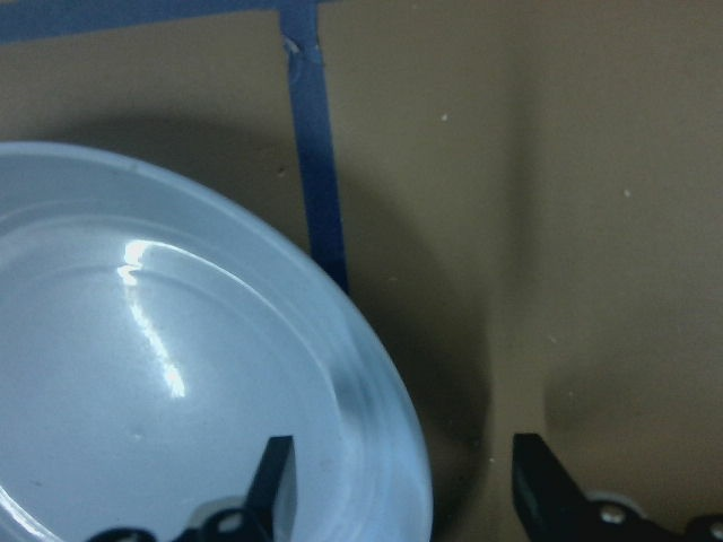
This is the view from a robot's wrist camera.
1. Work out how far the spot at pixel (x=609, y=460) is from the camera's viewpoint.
6.3in
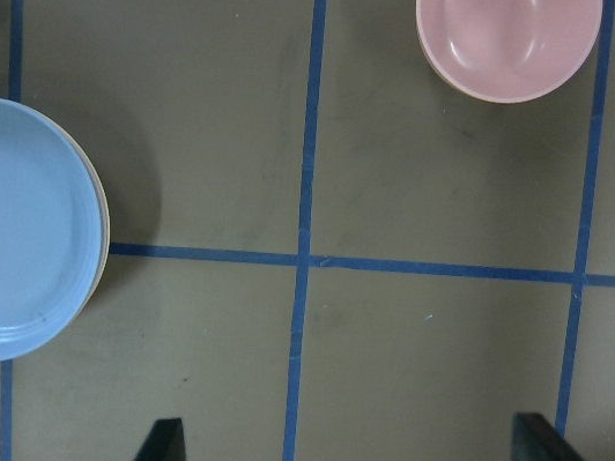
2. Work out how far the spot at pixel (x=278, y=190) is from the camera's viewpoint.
17.7in
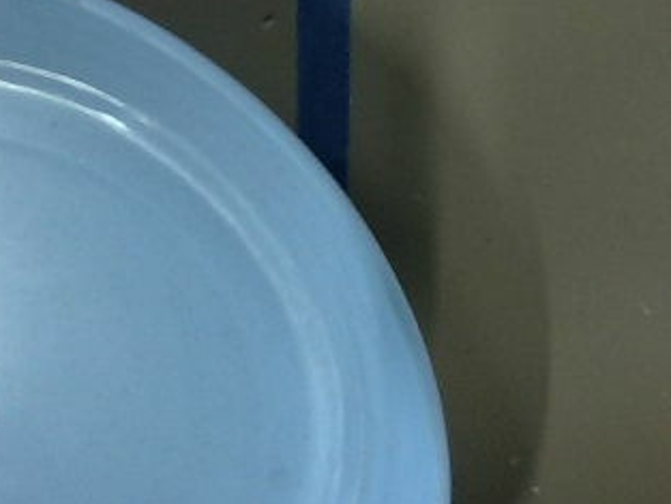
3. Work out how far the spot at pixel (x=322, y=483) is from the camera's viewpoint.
8.3in
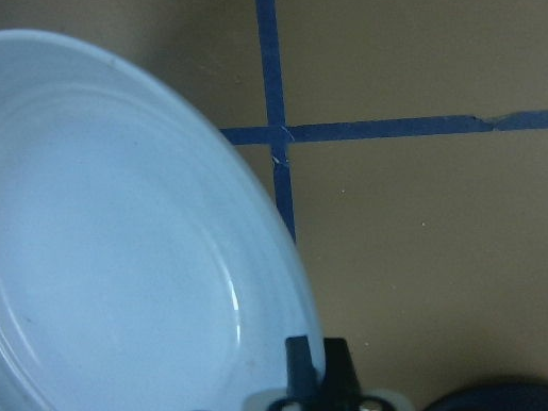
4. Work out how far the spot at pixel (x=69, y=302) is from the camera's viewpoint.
8.8in
